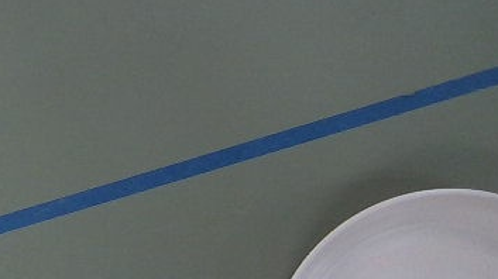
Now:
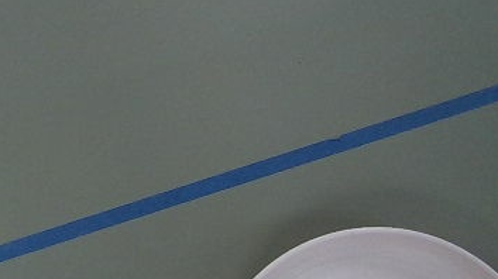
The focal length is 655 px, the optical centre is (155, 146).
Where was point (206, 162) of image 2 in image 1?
[271, 118]
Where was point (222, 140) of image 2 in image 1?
[288, 94]
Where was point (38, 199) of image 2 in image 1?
[93, 153]
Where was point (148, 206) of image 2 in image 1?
[209, 163]
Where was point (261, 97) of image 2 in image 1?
[332, 50]
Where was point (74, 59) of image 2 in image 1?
[132, 6]
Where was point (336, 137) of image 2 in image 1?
[411, 93]
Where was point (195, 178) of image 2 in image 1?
[259, 134]
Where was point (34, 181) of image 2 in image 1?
[89, 134]
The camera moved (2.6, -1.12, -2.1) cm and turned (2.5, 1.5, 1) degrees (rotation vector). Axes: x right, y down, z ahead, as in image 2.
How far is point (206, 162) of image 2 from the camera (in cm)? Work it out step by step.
In image 1: (271, 118)
Lens distortion: small
Without the rotation = (271, 118) rotated by (-2.5, -1.5, -1) degrees = (253, 145)
Disparity in x = 253 - 206 = 47 px
Pixels from centre = 253 - 155 = 98 px
Depth = (focal length * move right - pixels from centre * move ahead) / disparity = (655 * 2.6 - 98 * (-2.1)) / 47 = (1703 - (-205.8)) / 47 = 1908.8 / 47 = 40.6 cm
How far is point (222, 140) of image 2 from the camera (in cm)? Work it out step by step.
In image 1: (288, 94)
Lens distortion: small
Without the rotation = (288, 94) rotated by (-2.5, -1.5, -1) degrees = (269, 121)
Disparity in x = 269 - 222 = 47 px
Pixels from centre = 269 - 155 = 114 px
Depth = (focal length * move right - pixels from centre * move ahead) / disparity = (655 * 2.6 - 114 * (-2.1)) / 47 = (1703 - (-239.4)) / 47 = 1942.4 / 47 = 41.3 cm
